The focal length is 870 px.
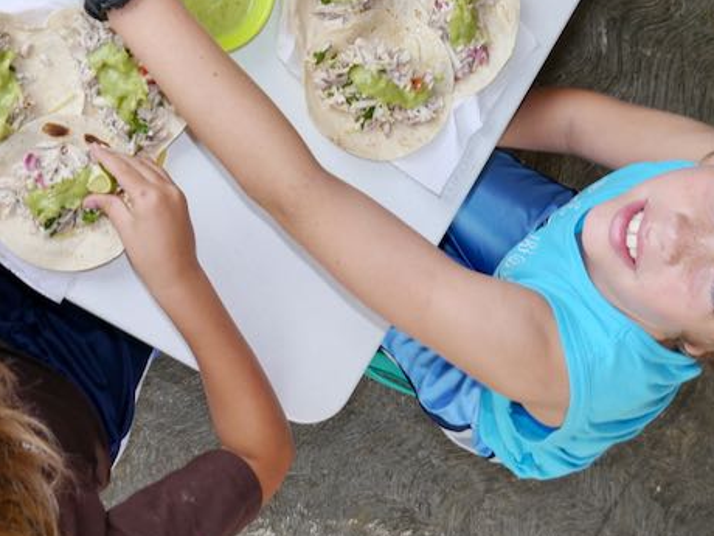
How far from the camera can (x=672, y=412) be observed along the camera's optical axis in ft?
7.07

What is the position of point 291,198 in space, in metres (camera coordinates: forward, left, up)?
(1.07, 0.08, 0.09)

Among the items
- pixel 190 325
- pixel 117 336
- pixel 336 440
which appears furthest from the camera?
pixel 336 440

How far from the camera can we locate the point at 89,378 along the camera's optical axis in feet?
4.24

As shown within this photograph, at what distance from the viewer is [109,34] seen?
1.09 meters

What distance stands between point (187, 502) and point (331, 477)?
2.98 feet

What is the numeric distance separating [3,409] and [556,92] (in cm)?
105

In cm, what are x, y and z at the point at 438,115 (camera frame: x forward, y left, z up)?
(119, -11, 21)

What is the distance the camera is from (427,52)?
120 cm

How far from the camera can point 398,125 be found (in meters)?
1.18

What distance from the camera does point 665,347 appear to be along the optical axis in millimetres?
1208

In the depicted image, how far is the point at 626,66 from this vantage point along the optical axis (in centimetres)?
206

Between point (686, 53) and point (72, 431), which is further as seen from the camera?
point (686, 53)

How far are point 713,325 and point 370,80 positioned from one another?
0.55 m

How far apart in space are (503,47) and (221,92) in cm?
41

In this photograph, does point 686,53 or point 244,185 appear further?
point 686,53

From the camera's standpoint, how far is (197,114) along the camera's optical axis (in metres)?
1.06

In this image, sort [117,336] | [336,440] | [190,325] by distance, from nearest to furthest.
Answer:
1. [190,325]
2. [117,336]
3. [336,440]

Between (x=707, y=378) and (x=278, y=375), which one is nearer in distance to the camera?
(x=278, y=375)

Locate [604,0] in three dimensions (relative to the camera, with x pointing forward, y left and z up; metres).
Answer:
(2.03, -0.58, 0.62)

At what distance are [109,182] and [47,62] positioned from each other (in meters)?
0.17

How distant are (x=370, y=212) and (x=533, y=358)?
0.29m

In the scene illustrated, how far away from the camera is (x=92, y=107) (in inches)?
43.7
